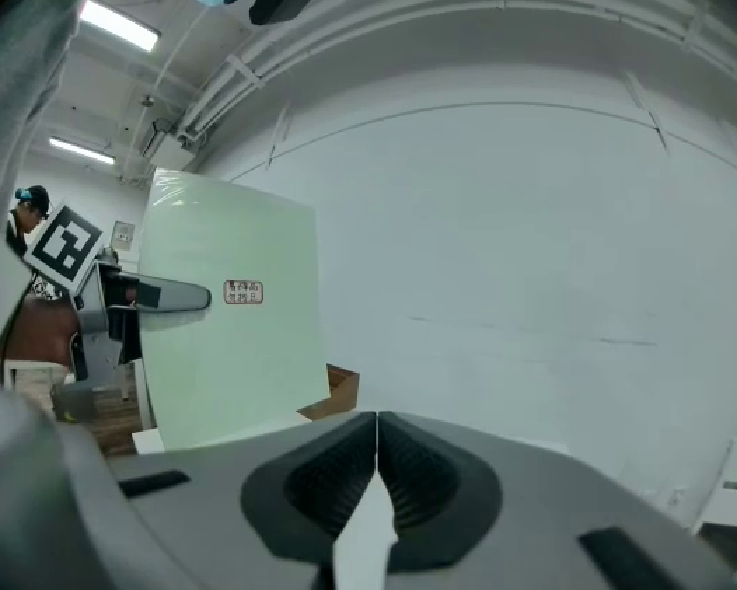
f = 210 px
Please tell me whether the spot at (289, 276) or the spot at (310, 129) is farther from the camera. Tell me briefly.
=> That would be the spot at (310, 129).
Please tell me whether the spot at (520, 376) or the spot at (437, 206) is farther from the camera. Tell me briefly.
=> That would be the spot at (437, 206).
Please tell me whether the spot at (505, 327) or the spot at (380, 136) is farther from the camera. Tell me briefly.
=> That would be the spot at (380, 136).
